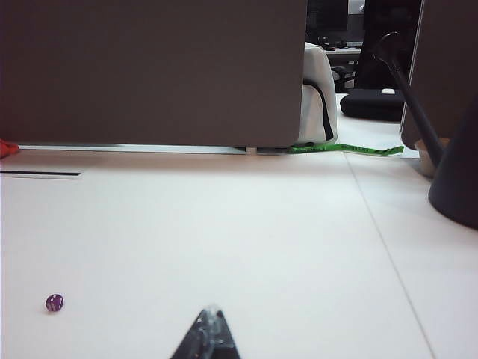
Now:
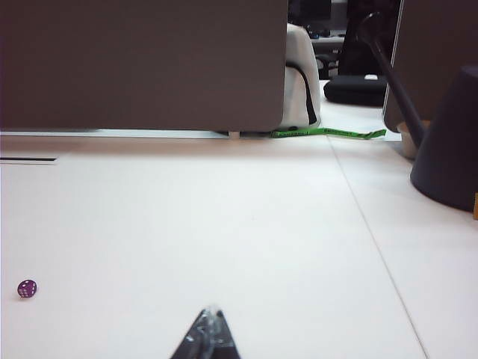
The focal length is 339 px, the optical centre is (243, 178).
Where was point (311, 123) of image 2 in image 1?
[327, 139]
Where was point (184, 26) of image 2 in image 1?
[205, 47]
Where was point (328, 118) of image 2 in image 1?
[345, 134]
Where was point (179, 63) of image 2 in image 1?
[199, 81]
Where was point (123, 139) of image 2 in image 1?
[144, 154]
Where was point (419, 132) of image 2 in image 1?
[437, 150]
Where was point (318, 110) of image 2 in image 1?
[335, 126]
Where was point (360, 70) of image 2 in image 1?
[377, 81]
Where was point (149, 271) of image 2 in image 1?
[169, 288]
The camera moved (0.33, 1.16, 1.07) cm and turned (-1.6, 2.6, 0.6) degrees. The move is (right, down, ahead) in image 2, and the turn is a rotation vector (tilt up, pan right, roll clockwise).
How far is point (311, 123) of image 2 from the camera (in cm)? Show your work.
Match in image 1: (327, 139)
Lens distortion: small
Without the rotation = (327, 139) rotated by (1.6, -2.6, -0.6) degrees = (311, 129)
Shift in y = 129 - 123 = 6 px, too small to triangulate
Depth ~ 76.0 cm
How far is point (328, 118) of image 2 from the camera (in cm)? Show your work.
Match in image 1: (345, 134)
Lens distortion: small
Without the rotation = (345, 134) rotated by (1.6, -2.6, -0.6) degrees = (328, 124)
Shift in y = 124 - 118 = 6 px, too small to triangulate
Depth ~ 86.7 cm
